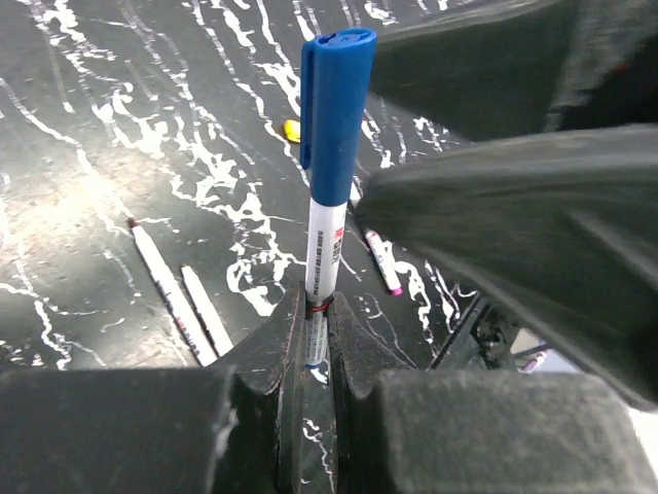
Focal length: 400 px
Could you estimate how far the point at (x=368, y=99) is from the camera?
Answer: It's about 39.5 centimeters away.
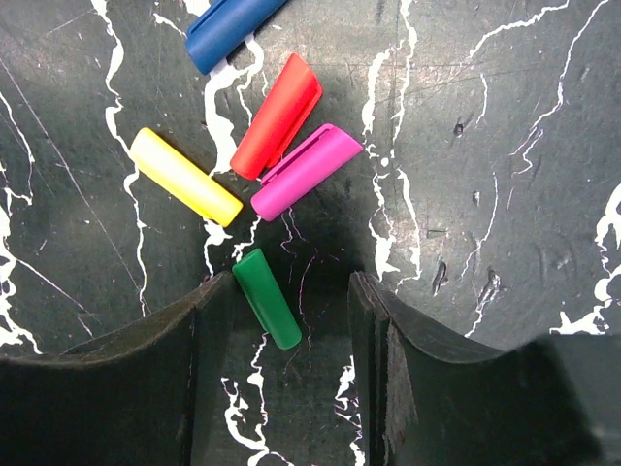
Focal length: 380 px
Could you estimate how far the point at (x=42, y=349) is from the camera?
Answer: It's about 16.4 centimeters away.
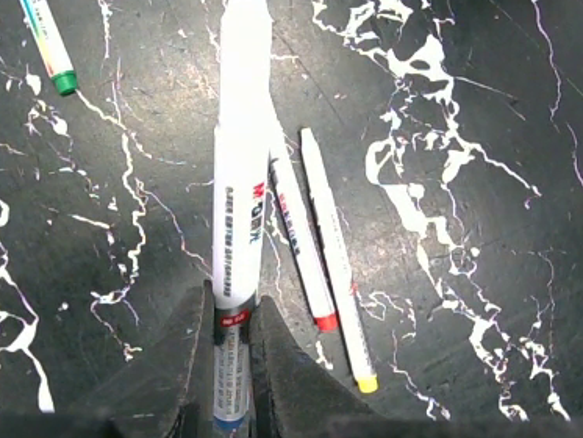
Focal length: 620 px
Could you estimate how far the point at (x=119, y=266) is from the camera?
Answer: It's about 27.7 centimeters away.
